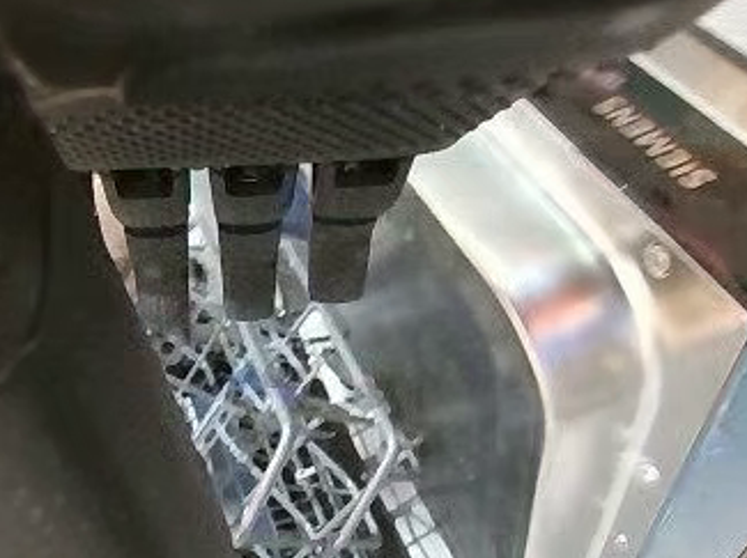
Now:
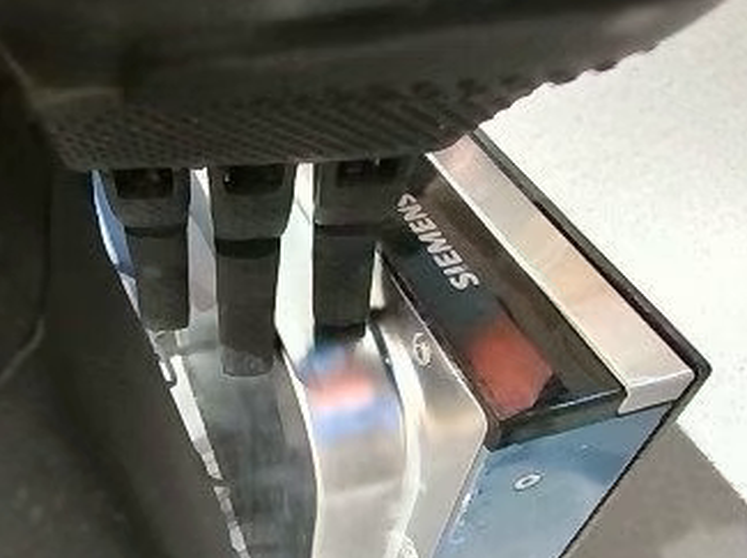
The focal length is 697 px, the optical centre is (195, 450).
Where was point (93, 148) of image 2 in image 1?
on the gripper
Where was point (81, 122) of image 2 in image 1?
on the gripper
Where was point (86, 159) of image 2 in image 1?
on the gripper
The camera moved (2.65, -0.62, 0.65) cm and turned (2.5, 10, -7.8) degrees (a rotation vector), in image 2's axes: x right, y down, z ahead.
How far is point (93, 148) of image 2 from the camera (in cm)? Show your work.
Same point in image 1: it moves with the camera, so can't triangulate
Depth by eye ~ 6.7 cm
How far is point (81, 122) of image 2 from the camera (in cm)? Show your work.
Same point in image 1: it moves with the camera, so can't triangulate
Depth by eye ~ 6.2 cm
